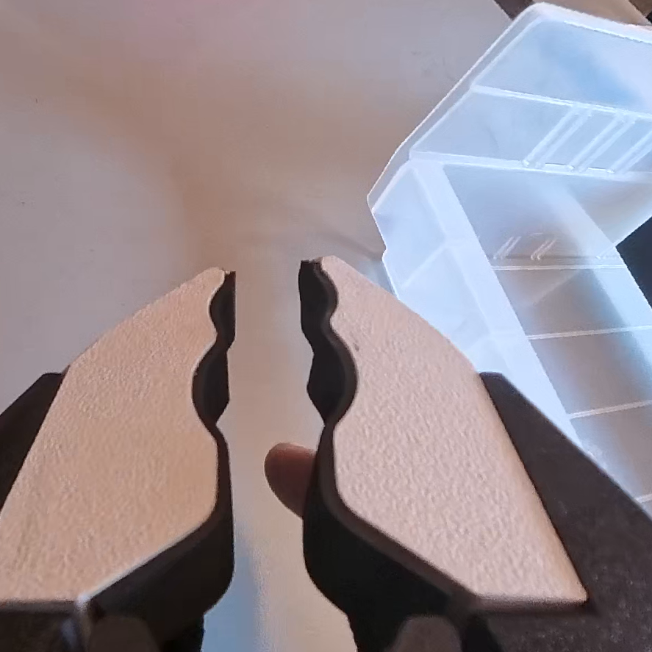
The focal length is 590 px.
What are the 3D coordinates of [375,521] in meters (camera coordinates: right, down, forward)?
(0.005, 0.023, 0.072)

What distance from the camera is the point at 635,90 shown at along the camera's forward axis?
205mm

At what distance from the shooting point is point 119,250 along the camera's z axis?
190mm

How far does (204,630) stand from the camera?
14.6 centimetres

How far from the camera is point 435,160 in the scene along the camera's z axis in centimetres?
19.9

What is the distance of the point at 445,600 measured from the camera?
66 millimetres

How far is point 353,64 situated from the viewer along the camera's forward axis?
0.306m

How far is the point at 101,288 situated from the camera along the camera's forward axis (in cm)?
18.0

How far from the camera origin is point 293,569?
164 millimetres

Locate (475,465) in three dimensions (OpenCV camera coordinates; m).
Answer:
(0.019, 0.018, 0.081)

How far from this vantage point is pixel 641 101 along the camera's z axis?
0.690ft
